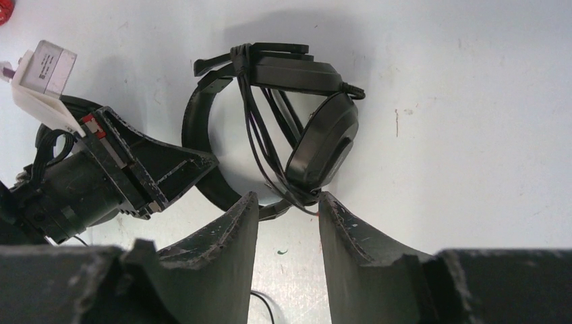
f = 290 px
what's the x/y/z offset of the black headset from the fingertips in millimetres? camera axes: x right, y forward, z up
(-9, 63, 87)
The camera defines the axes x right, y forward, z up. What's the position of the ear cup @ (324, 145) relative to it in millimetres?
(25, 203, 12)
